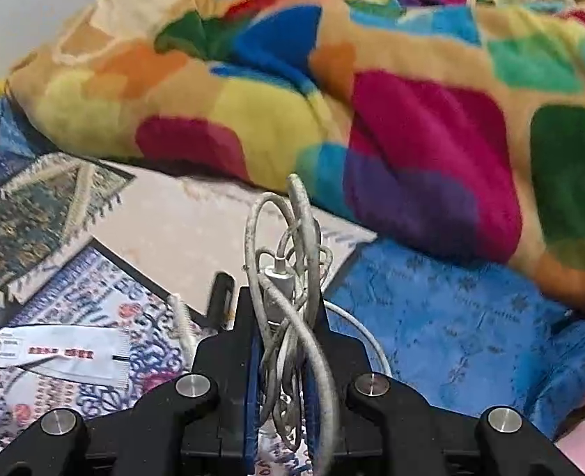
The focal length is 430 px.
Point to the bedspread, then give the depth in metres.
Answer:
(5, 223), 0.374 metres

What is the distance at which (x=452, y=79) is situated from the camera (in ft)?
1.044

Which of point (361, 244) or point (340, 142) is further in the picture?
point (340, 142)

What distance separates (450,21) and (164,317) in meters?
0.387

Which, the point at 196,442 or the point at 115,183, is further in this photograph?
the point at 115,183

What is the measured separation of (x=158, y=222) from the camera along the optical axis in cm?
33.7

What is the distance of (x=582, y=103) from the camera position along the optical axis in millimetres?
272

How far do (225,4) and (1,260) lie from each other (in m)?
0.503

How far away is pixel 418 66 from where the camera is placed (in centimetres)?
33.2

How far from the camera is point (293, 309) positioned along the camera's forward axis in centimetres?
10.4

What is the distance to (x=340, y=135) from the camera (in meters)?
0.355

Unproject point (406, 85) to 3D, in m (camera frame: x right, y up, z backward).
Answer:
(0.095, 0.123, -0.329)

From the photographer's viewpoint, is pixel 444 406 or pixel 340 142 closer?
pixel 444 406

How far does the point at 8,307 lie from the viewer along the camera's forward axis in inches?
11.50

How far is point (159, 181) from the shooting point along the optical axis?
0.373m

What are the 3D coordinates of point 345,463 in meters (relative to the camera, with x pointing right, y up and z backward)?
(0.010, -0.041, -0.069)

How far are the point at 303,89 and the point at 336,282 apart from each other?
20.1cm

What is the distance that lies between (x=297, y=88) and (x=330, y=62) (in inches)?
1.64
